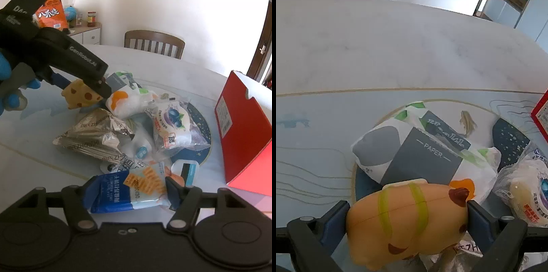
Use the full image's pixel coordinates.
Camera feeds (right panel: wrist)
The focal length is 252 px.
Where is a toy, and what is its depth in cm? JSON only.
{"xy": [405, 220], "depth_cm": 11.7}
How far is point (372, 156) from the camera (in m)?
0.19
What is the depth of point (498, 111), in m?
0.33
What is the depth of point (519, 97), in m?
0.37
